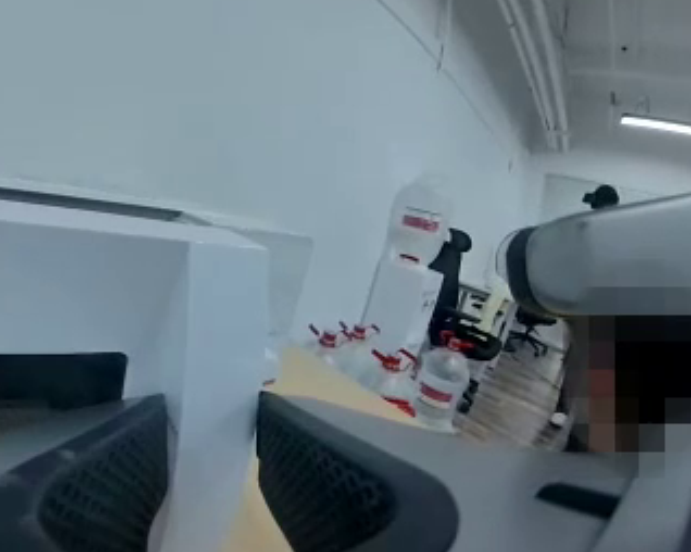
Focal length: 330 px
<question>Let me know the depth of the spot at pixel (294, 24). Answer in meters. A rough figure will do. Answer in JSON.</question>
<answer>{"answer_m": 1.13}</answer>
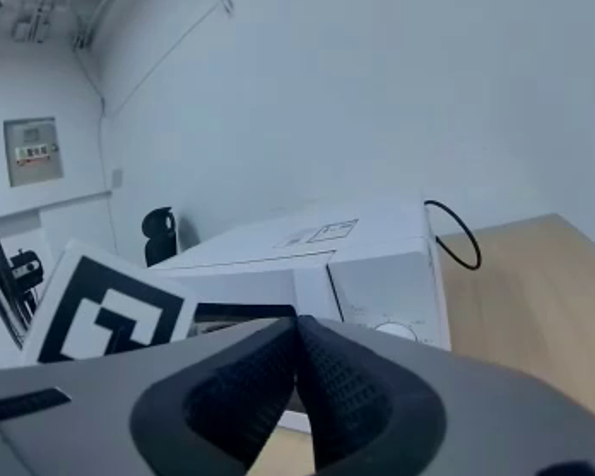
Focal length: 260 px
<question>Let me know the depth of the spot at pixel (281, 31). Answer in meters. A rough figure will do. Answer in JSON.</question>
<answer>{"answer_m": 0.97}</answer>
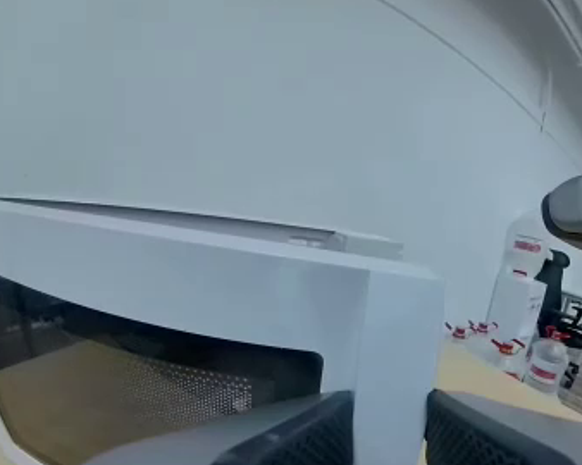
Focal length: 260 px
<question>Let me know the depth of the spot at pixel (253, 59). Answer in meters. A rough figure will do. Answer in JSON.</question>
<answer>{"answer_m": 1.03}</answer>
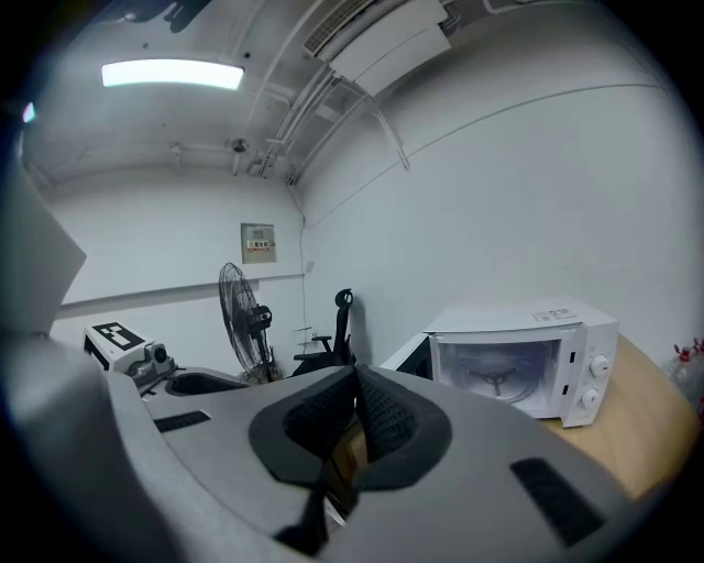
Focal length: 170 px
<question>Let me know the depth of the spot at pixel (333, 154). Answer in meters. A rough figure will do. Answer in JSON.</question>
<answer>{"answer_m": 1.90}</answer>
